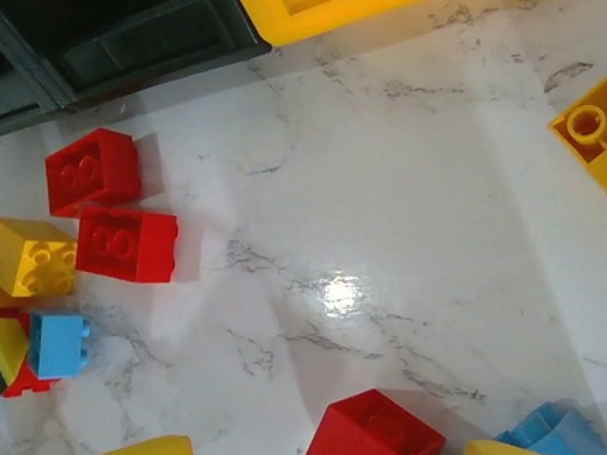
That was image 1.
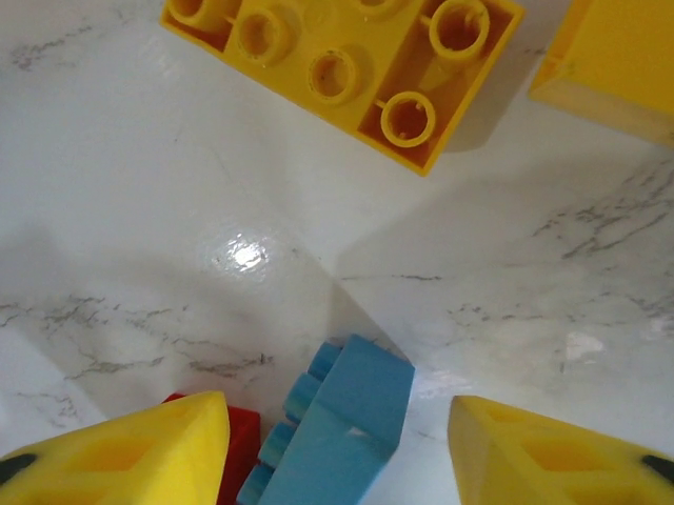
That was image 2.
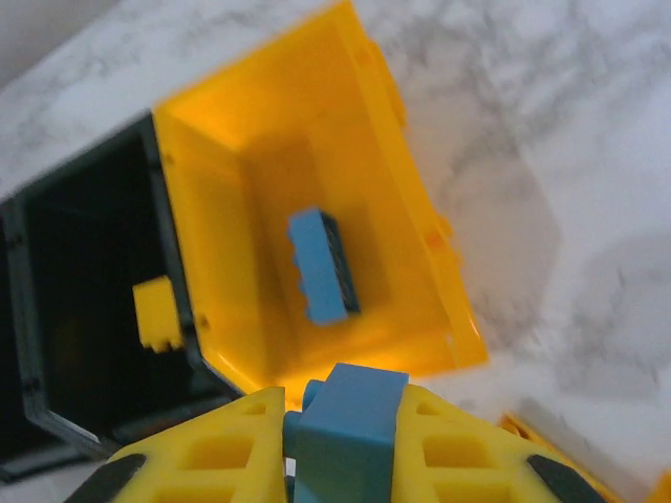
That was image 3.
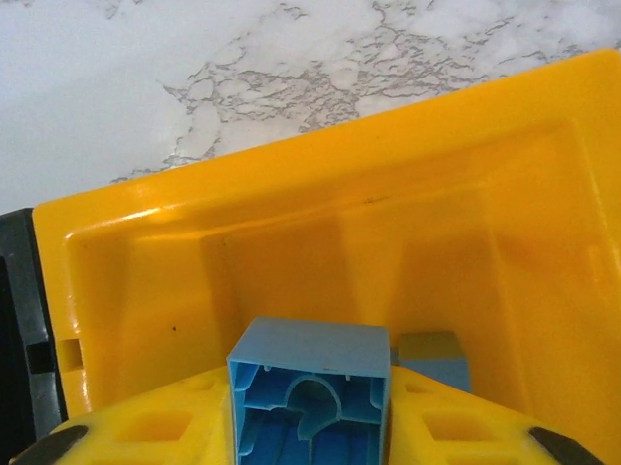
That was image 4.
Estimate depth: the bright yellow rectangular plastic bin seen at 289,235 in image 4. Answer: 6.0 inches.
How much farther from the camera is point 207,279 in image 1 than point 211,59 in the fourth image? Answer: 3.2 inches.
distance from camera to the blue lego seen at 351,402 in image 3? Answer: 3.4 inches.
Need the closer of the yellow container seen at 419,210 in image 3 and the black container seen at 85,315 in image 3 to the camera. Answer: The yellow container.
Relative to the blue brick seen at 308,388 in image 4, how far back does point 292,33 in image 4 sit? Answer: 2.7 inches.
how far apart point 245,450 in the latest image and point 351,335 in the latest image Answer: 1.3 inches.
